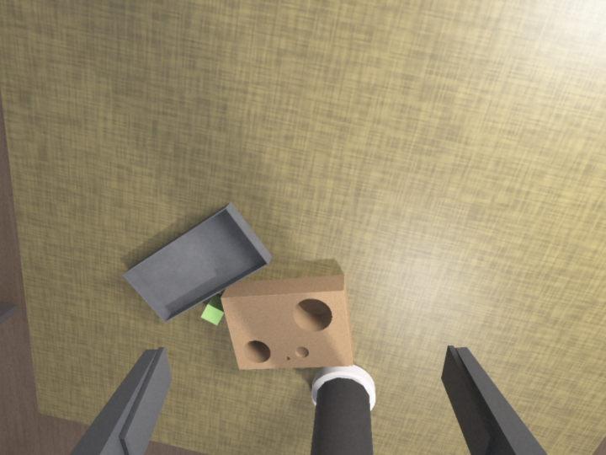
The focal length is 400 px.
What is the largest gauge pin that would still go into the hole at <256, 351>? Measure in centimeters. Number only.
3.7
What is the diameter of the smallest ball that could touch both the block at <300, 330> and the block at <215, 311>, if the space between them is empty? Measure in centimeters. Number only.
0.7
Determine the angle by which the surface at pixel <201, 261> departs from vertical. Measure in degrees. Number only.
90
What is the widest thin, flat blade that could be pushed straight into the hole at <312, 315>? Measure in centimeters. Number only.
4.8
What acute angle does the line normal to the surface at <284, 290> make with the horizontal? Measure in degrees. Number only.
1
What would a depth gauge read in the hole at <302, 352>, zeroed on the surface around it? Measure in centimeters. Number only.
0.6
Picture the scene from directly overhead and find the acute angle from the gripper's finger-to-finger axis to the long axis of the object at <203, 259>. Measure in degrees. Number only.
34
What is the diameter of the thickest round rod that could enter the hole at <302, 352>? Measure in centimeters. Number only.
1.8
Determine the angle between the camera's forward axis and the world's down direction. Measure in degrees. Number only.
24
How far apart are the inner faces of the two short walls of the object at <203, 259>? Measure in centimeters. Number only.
17.5
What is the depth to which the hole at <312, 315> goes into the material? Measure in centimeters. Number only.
3.7
